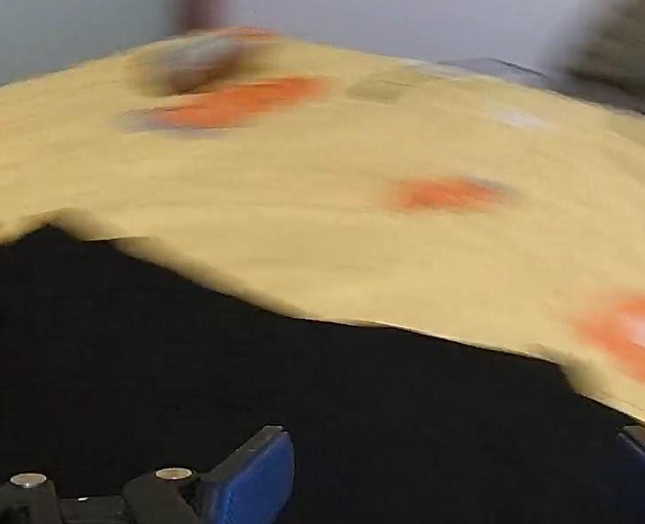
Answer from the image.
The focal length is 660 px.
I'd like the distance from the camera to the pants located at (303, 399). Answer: approximately 10.0 inches
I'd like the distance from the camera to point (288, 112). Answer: approximately 23.4 inches
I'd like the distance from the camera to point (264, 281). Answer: approximately 13.6 inches
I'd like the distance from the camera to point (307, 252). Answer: approximately 14.6 inches
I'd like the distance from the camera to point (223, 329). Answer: approximately 11.7 inches
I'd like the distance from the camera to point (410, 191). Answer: approximately 17.9 inches
